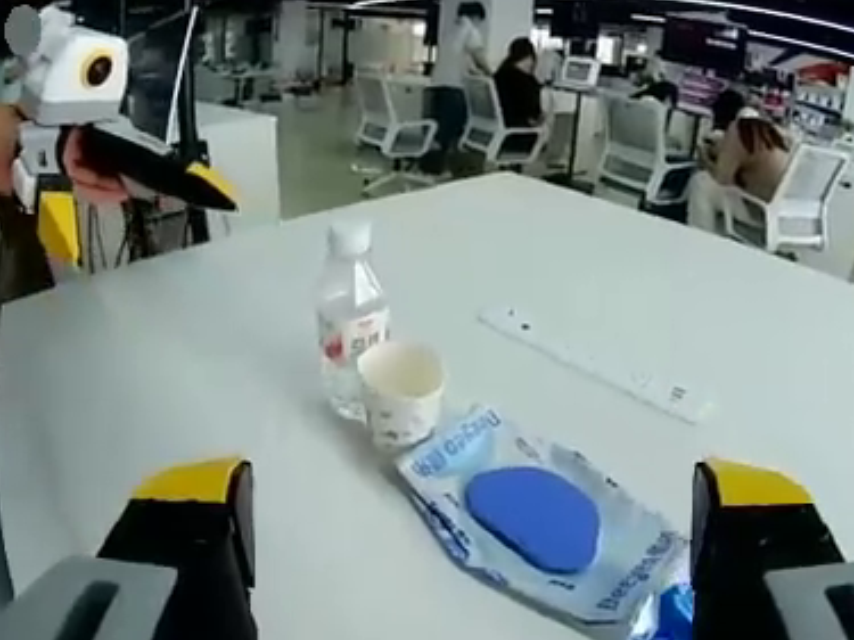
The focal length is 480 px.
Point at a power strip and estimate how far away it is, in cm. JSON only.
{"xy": [657, 390], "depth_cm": 46.6}
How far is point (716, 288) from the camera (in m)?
0.70
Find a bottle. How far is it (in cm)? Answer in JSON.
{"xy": [354, 317], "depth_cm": 36.7}
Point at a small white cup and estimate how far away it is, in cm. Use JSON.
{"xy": [404, 379], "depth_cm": 35.3}
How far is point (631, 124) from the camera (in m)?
2.61
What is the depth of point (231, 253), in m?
0.71
